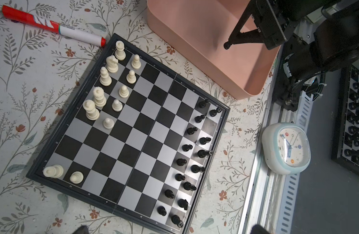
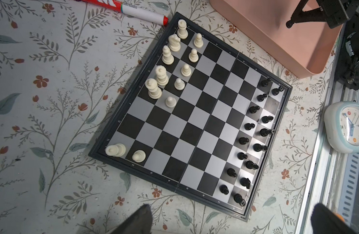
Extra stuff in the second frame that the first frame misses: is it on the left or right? left
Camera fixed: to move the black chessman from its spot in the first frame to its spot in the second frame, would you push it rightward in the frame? yes
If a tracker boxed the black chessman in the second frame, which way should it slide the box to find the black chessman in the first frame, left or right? left
